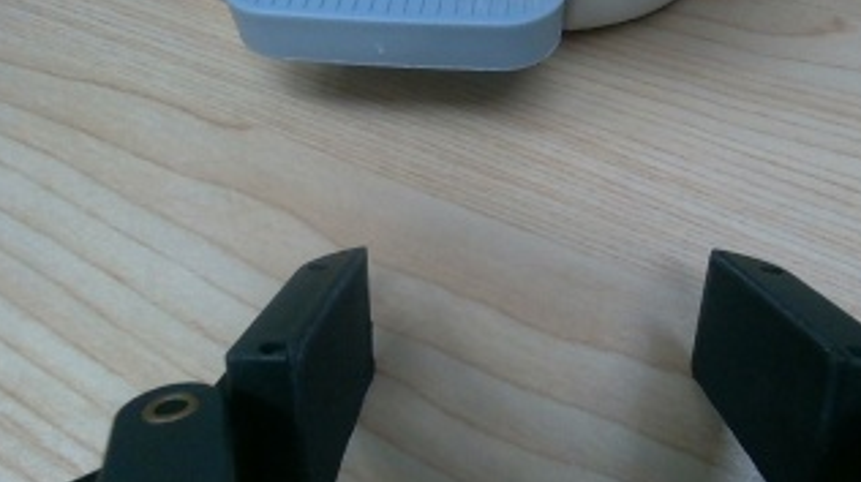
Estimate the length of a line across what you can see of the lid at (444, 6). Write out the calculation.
True size ≈ 6.1 cm
Edges: (230, 6), (562, 6)
Size in pixels = 562 − 230 = 332 px
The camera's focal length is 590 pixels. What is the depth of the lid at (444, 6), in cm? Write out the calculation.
Depth = focal length × true size / size in pixels = 590 × 6.1 / 332 = 10.8 cm
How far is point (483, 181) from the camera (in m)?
0.13
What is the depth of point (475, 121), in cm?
13.9
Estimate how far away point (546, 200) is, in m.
0.13
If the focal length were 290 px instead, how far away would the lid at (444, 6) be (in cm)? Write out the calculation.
Depth = focal length × true size / size in pixels = 290 × 6.1 / 332 = 5.3 cm
